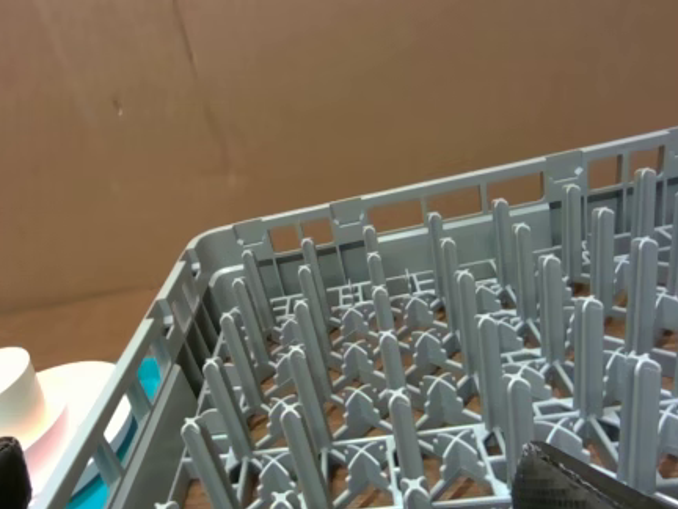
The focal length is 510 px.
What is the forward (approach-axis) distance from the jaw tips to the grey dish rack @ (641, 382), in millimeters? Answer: 112
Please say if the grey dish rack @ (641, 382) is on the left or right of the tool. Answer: right
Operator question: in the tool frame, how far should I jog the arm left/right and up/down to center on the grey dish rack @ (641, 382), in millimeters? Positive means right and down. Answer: (163, 61)
